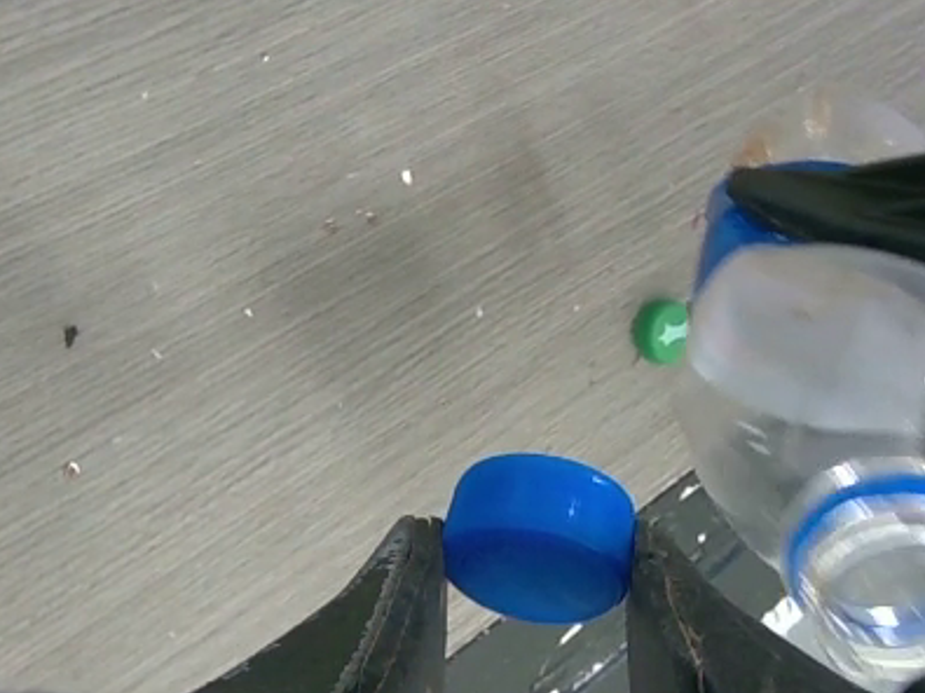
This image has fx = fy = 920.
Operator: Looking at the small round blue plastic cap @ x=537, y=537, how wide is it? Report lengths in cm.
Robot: approximately 2.7 cm
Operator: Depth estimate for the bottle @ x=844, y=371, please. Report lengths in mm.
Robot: approximately 160 mm
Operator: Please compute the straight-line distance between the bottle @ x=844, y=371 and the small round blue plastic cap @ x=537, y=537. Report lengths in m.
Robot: approximately 0.067 m
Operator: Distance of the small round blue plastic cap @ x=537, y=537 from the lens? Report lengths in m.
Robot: approximately 0.128 m
